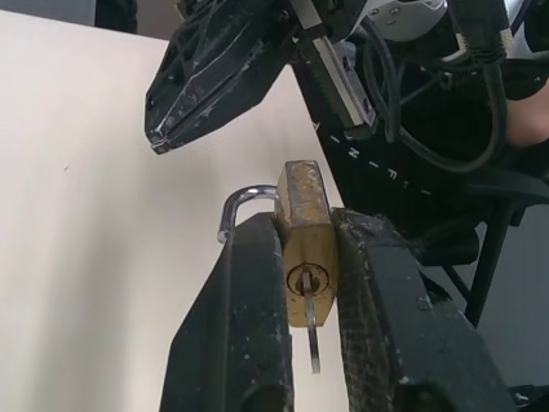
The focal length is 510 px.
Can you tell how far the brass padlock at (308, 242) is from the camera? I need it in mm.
Approximately 94 millimetres.
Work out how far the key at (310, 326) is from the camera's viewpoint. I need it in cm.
Approximately 9.8 centimetres.
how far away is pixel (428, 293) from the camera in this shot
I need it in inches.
Approximately 2.8 inches.
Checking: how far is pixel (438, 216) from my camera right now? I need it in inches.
Approximately 35.1 inches.
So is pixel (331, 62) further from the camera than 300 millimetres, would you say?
Nope.
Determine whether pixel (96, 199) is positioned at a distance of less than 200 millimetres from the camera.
Nope.
